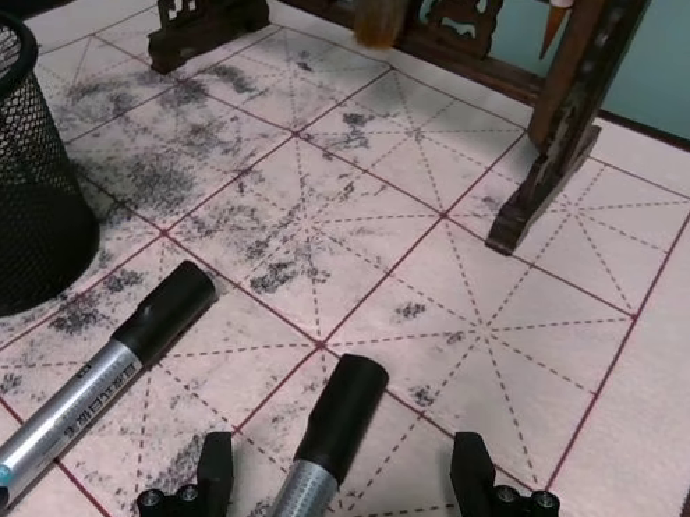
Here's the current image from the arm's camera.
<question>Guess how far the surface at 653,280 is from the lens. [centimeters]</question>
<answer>26 cm</answer>
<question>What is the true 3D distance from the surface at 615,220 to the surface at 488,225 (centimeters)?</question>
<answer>7 cm</answer>
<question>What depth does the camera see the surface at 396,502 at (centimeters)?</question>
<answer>19 cm</answer>
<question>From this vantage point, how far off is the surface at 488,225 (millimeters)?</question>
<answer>282 mm</answer>
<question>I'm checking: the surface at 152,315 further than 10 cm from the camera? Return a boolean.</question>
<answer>true</answer>
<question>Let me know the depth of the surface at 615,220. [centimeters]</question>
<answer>29 cm</answer>
